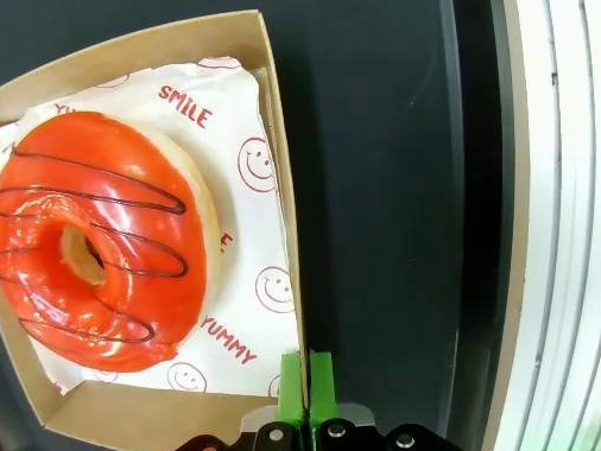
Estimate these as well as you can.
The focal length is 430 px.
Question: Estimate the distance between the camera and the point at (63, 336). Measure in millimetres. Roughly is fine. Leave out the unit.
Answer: 131

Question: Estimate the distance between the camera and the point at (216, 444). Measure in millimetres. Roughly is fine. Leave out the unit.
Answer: 90

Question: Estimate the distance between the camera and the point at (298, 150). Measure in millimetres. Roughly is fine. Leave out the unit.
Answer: 148

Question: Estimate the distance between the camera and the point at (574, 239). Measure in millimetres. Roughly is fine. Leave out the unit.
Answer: 286

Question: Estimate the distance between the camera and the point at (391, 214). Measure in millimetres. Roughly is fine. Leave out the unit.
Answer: 149

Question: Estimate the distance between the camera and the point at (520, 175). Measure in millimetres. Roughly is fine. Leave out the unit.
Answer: 137

